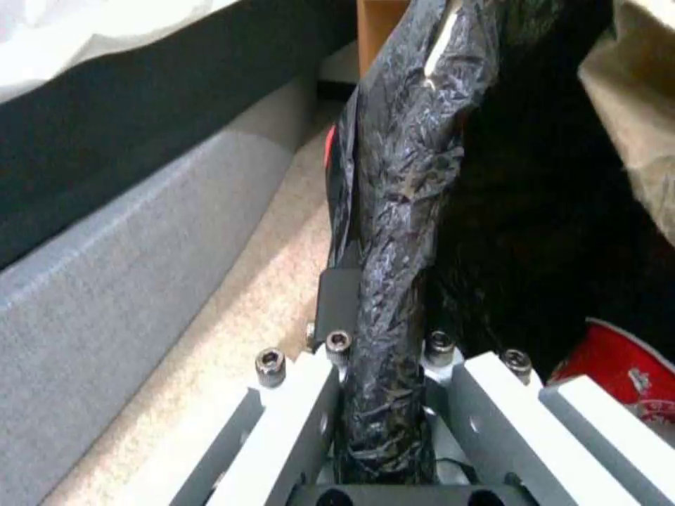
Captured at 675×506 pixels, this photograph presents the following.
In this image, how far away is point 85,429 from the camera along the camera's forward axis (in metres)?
0.40

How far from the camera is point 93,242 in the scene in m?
0.38

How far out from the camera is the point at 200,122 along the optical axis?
0.49 metres

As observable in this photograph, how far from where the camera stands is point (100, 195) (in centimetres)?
39.0

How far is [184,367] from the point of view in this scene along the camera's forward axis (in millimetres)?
477

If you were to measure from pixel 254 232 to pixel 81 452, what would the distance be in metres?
0.37

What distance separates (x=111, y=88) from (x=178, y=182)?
12.6 centimetres

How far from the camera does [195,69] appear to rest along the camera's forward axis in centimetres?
44.8

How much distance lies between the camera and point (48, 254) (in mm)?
351

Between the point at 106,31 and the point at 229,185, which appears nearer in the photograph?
the point at 106,31

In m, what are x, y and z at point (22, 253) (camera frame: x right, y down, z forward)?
(-0.318, -0.002, 0.340)

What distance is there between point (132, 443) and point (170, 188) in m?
0.24

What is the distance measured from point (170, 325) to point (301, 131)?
54.3 cm

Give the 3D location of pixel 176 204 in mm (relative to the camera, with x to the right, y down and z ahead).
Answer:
(-227, -53, 474)

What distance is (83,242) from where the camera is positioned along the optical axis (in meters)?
0.37

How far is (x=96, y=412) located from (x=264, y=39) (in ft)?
1.49

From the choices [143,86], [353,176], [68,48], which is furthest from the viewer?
[143,86]

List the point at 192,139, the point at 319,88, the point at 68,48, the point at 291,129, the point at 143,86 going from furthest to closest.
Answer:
the point at 319,88 > the point at 291,129 > the point at 192,139 > the point at 143,86 > the point at 68,48

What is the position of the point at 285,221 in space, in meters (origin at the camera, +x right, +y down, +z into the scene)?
(-0.108, -0.053, 0.689)

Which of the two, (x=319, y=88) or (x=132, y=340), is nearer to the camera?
(x=132, y=340)

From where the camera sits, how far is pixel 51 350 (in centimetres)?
35.6

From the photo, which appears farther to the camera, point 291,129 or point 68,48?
point 291,129

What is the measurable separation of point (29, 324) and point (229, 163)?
311 mm
